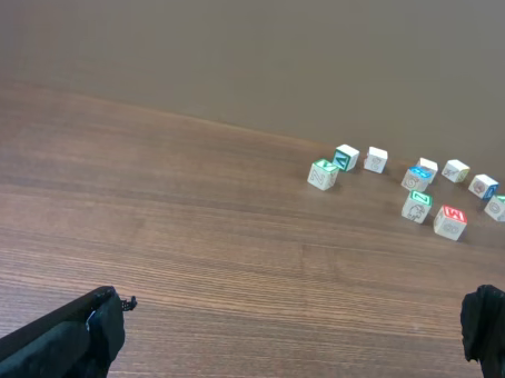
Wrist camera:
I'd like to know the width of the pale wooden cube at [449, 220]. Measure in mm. 39 millimeters
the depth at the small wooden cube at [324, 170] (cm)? 49.5 centimeters
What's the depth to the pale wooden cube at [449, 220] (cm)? 46.7 centimeters
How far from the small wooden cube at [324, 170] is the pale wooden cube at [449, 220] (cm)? 17.6 centimeters
